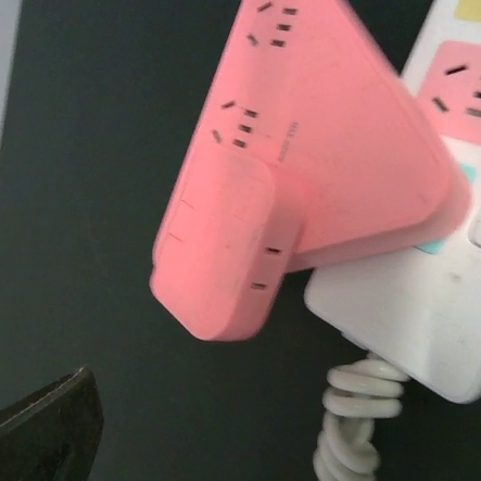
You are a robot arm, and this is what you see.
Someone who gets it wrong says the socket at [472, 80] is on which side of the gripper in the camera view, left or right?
left

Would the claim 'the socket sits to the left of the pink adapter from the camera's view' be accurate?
no

